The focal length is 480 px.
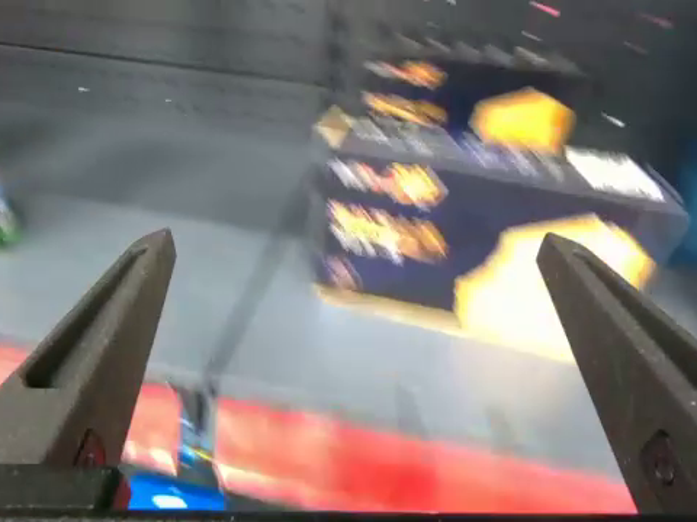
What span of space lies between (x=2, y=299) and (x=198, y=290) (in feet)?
0.361

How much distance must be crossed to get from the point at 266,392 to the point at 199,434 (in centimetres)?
4.2

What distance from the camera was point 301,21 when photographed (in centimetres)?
38.1

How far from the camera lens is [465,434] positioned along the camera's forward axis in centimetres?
22.6

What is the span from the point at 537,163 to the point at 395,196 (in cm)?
6.7

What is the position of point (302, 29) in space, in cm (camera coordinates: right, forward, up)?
(-3.8, 38.5, 19.0)

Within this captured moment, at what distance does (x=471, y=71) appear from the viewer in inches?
13.81

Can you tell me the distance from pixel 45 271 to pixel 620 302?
0.301 m

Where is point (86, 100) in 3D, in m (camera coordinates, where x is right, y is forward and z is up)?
(-0.259, 0.453, 0.159)

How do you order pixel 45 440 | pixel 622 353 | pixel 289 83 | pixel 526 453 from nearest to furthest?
1. pixel 45 440
2. pixel 622 353
3. pixel 526 453
4. pixel 289 83

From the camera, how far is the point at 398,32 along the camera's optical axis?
361 mm

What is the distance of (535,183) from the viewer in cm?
22.0

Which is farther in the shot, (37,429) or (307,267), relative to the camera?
(307,267)

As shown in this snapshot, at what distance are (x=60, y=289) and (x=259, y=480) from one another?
6.28 inches

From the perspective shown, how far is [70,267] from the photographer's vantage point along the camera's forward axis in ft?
0.931

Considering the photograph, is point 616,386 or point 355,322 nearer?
point 616,386

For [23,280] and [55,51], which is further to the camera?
[55,51]

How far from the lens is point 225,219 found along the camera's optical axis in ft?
1.088

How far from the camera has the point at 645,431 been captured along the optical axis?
0.081 metres

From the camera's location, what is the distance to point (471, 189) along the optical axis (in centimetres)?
22.8

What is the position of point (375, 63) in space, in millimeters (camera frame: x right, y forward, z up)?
(20, 358, 150)

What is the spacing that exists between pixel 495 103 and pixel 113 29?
0.337 m

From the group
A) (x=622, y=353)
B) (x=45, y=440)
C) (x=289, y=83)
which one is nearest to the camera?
(x=45, y=440)
